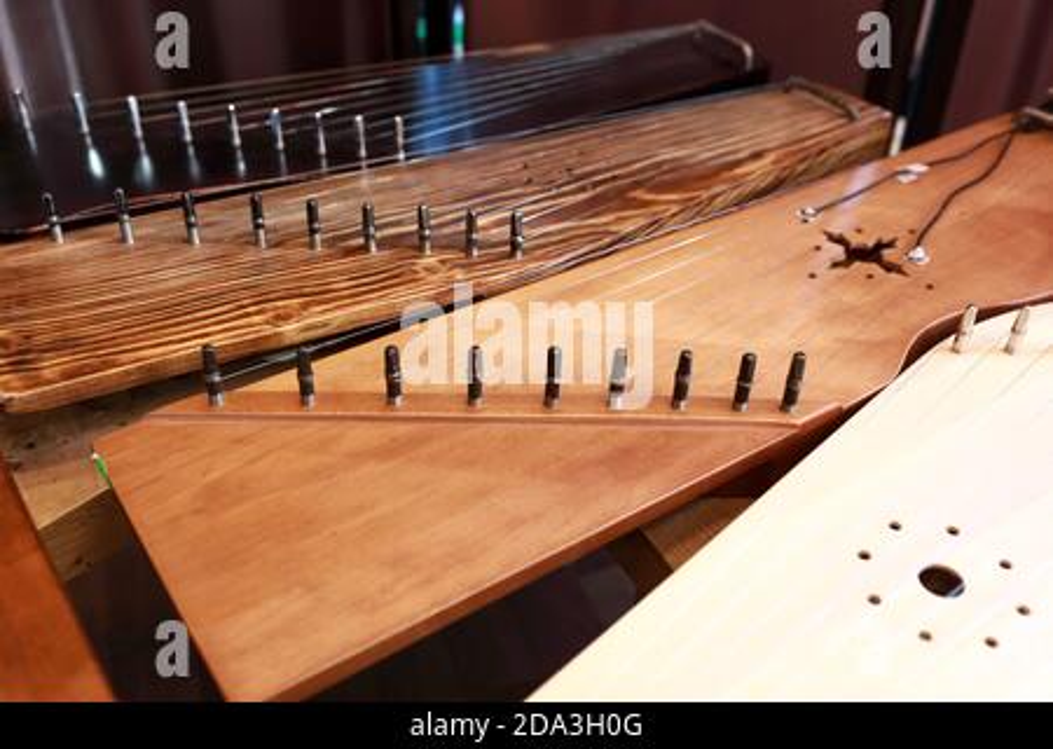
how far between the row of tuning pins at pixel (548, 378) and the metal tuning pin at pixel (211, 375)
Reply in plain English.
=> It comes to 16.0 cm.
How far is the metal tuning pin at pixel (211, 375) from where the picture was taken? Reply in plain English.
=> Looks like 70.7 cm.
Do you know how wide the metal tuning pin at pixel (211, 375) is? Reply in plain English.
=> Approximately 0.8 cm.
